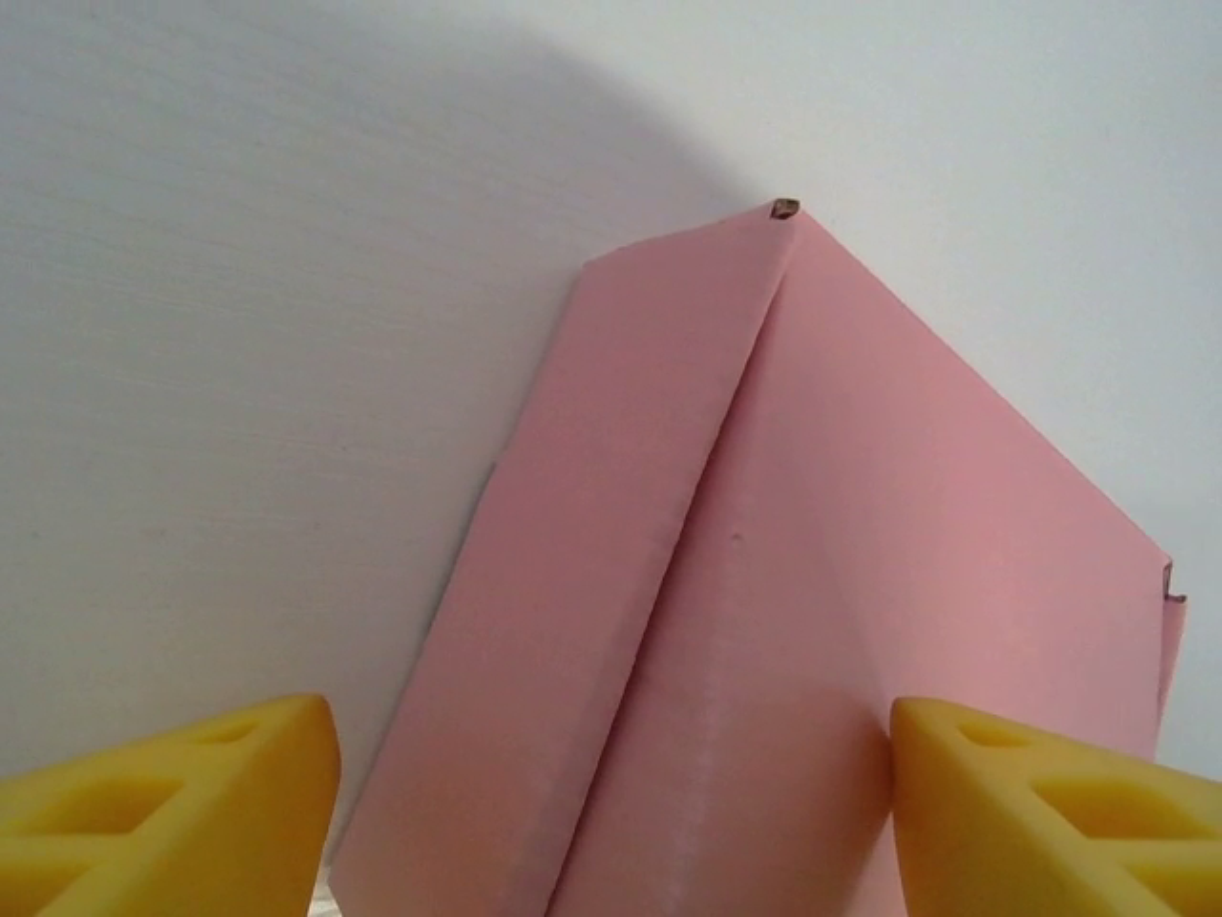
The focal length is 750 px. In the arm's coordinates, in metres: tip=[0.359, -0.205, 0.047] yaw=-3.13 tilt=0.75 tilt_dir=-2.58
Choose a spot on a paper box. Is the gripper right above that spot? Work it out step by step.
Paper box: at (764, 631)
Where the gripper would land: (619, 736)
Gap right in the picture ≈ 0.012 m
Gap up in the picture ≈ 0.014 m
Picture right, in the arm's axes = (cos(yaw), sin(yaw)) = (cos(-3.13), sin(-3.13)) = (-1.000, -0.012)
Picture up, in the arm's axes = (-sin(yaw), cos(yaw)) = (0.012, -1.000)
Move = gap right * picture right + gap up * picture up = 0.012 * (-1.000, -0.012) + 0.014 * (0.012, -1.000) = (-0.012, -0.014) m
Target = tip + move = (0.359, -0.205) + (-0.012, -0.014) = (0.347, -0.219) m
Distance to move = sqrt((-0.012)^2 + (-0.014)^2) = 0.018 m
Lined up (within 0.02 m)? 0.018 < 0.02, so yes
